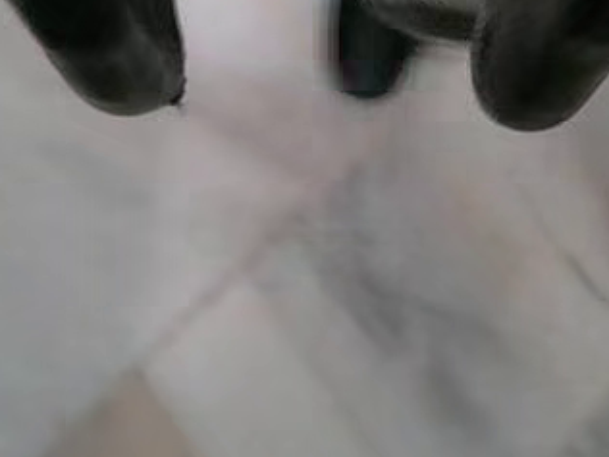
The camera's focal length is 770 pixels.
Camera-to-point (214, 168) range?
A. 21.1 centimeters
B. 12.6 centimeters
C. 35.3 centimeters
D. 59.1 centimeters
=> D
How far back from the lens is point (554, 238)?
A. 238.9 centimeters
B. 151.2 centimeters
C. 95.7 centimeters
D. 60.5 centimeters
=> D
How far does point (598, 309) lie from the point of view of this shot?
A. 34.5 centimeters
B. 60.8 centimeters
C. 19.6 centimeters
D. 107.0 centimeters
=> B
